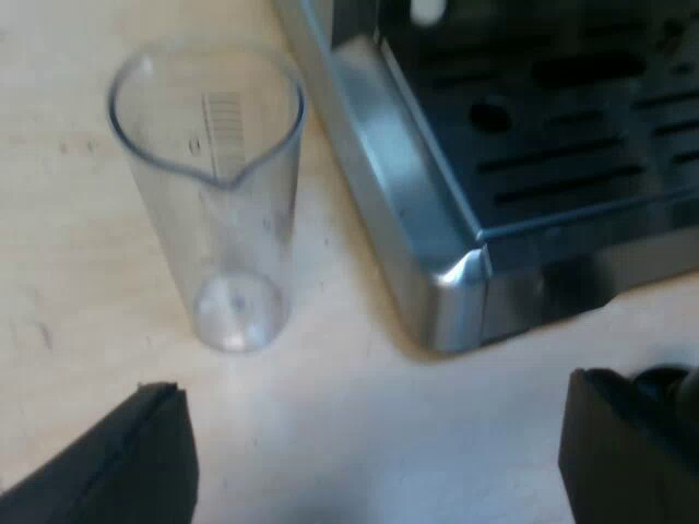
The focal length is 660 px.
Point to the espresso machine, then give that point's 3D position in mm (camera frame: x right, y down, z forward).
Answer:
(438,218), at (29, -22, 241)

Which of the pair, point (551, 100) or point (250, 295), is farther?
point (551, 100)

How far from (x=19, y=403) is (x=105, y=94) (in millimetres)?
163

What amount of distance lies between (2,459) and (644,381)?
242 millimetres

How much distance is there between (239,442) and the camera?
0.248 m

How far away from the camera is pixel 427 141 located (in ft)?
0.847

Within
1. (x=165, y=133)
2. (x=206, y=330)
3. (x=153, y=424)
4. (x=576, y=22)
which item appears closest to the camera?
(x=153, y=424)

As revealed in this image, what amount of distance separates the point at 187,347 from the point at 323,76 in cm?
13.3

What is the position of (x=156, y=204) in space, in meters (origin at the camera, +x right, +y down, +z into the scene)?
(-0.056, -0.021, 0.185)

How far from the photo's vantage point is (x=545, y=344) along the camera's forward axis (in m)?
0.280

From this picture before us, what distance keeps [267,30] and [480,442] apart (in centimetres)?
25.0

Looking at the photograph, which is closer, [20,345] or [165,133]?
[165,133]

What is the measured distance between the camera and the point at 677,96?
28.4cm

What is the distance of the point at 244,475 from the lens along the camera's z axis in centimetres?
24.2

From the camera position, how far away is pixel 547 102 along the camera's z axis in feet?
0.901

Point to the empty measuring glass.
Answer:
(214, 198)

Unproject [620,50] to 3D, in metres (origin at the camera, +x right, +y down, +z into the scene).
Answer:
(0.117, -0.101, 0.297)

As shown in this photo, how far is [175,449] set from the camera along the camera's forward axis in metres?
0.110

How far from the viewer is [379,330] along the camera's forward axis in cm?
27.7
